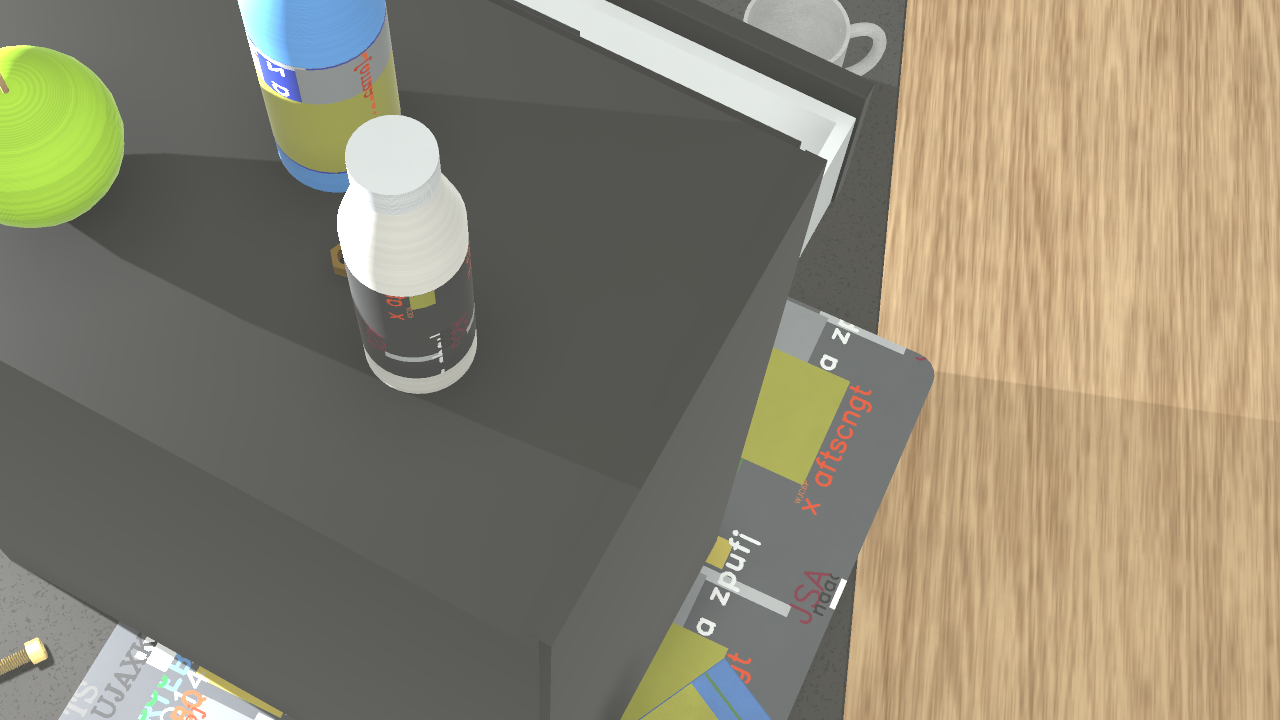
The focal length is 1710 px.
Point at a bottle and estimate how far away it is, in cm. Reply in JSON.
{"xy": [407, 257], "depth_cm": 57.2}
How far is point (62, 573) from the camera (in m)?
1.083
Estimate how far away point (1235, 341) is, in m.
1.991
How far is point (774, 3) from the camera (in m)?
1.279
